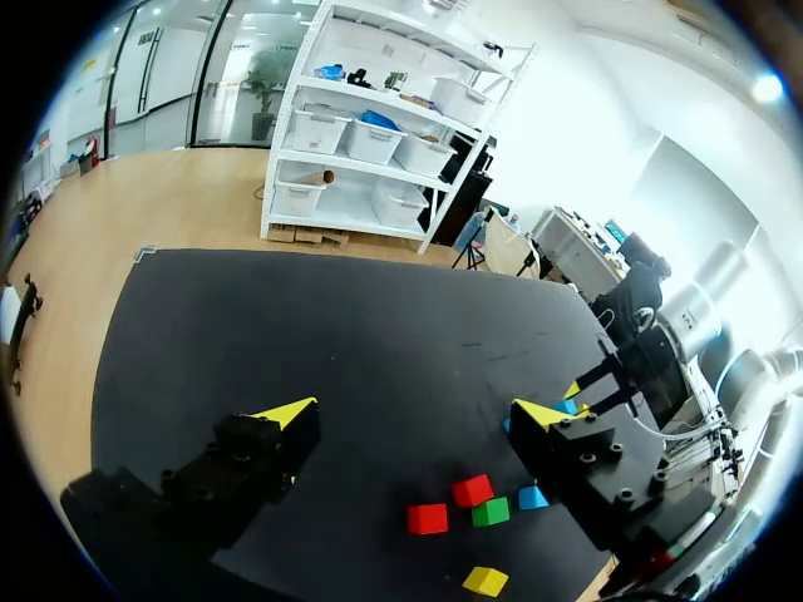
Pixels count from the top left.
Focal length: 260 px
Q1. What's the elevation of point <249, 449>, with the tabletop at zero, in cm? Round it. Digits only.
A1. 19

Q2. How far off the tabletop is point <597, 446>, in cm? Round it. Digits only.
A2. 23

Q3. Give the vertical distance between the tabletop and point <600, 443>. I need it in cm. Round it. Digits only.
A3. 23

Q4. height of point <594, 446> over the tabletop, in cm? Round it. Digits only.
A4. 23

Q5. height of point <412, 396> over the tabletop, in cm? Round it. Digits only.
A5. 0

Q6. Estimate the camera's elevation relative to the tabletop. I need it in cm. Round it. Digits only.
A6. 27

